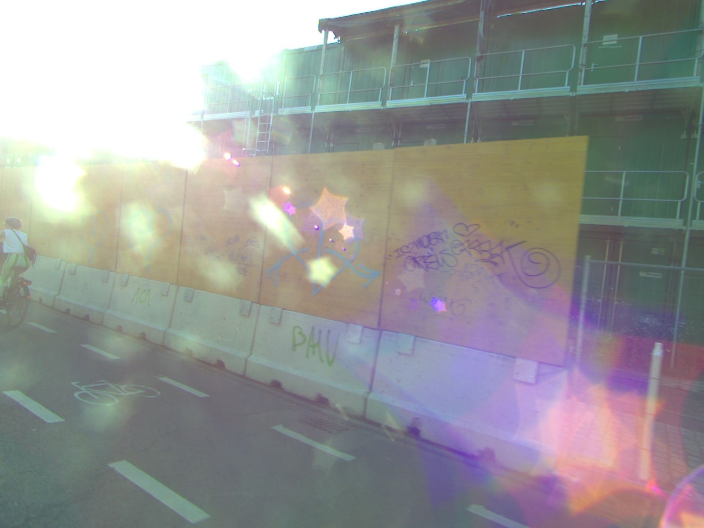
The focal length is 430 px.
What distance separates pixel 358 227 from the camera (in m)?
5.23

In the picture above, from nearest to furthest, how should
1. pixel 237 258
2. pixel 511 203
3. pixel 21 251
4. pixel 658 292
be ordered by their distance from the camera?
1. pixel 511 203
2. pixel 237 258
3. pixel 21 251
4. pixel 658 292

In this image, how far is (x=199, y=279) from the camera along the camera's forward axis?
7040 millimetres

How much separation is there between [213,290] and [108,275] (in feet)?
10.5

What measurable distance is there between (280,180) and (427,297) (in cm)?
268

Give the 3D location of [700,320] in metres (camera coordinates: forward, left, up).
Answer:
(9.27, -7.74, -1.20)

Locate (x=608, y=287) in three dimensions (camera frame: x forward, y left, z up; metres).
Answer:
(10.22, -6.20, -0.56)

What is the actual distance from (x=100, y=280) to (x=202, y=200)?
3.36 meters

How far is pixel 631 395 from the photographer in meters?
6.63

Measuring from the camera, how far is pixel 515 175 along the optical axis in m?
4.18

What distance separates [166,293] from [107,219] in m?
2.52

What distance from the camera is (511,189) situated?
13.7 feet

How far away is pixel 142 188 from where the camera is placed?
319 inches

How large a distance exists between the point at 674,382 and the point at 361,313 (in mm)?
6854

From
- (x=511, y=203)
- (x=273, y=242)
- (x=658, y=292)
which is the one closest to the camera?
(x=511, y=203)

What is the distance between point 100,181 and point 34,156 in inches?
761

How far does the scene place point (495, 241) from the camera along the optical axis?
4272 millimetres

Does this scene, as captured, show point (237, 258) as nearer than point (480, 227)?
No

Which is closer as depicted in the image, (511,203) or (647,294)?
(511,203)

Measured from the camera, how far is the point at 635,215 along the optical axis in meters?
10.0

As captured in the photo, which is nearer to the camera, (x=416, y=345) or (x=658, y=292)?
(x=416, y=345)

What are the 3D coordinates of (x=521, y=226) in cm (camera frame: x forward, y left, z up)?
(412, -163, 35)

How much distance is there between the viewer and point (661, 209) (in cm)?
976
